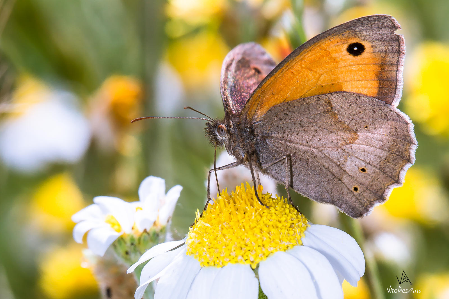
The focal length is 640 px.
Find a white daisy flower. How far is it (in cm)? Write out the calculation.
Position in the image: (126, 217)
Endpoints: (74, 239), (181, 189)
Size in pixels = sqrt((181 - 74)**2 + (239 - 189)**2) = 118 px
Actual size ~ 1.5 cm
Depth = focal length * actual size / size in pixels = 640 * 1.5 / 118 = 8.1 cm
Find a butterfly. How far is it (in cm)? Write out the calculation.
Position in the image: (321, 115)
Endpoints: (141, 118), (406, 115)
Size in pixels = sqrt((406 - 141)**2 + (118 - 115)**2) = 265 px
Actual size ~ 3.6 cm
Depth = focal length * actual size / size in pixels = 640 * 3.6 / 265 = 8.7 cm
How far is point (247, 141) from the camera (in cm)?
9.3
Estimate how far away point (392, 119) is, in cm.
8.5
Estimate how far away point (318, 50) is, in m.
0.08
